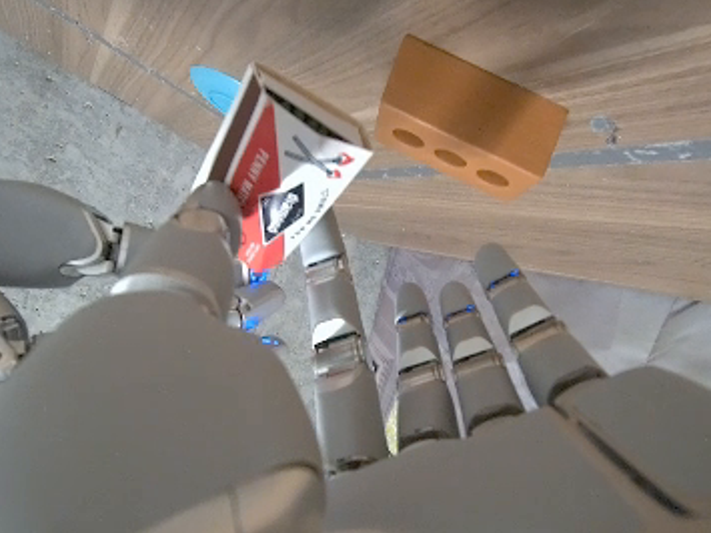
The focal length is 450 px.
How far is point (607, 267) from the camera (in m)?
0.460
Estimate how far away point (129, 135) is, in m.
0.693
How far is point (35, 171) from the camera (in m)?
0.638
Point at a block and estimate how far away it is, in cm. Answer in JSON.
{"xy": [467, 121], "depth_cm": 25.0}
